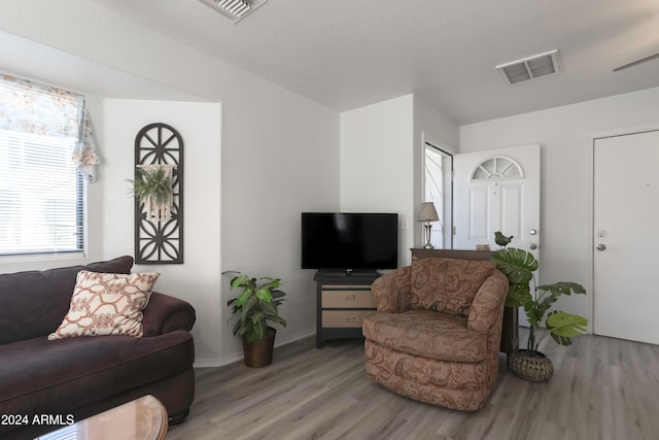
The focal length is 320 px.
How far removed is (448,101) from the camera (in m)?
3.50

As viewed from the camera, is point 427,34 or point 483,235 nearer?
point 427,34

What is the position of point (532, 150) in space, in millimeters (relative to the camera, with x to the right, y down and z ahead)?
(2313, -785, 3605)

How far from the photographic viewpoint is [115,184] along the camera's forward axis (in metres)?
2.57

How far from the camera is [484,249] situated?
9.18 feet

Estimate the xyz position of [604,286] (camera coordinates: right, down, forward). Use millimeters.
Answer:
(2918, 709, 3357)

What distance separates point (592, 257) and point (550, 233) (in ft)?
1.48

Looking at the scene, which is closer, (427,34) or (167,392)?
(167,392)

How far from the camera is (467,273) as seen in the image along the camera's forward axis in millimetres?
2480

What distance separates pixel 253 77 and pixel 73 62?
1.35 metres

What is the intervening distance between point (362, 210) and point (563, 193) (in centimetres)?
229

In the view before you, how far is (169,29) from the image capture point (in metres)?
2.25

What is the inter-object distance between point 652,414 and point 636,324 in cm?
168

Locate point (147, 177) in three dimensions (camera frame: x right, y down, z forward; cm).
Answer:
(-144, -33, 251)

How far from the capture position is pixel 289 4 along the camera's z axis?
1.98 metres

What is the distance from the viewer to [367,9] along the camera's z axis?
6.61 ft

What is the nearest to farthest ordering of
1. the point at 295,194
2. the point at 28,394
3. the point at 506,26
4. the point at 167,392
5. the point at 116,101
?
1. the point at 28,394
2. the point at 167,392
3. the point at 506,26
4. the point at 116,101
5. the point at 295,194

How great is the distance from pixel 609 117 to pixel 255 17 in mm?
3701

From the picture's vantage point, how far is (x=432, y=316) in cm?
233

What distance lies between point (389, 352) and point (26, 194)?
281cm

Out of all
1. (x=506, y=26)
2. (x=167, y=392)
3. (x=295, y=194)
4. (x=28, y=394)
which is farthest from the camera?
(x=295, y=194)

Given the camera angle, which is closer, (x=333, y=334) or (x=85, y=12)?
(x=85, y=12)

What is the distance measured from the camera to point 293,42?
2.40 m
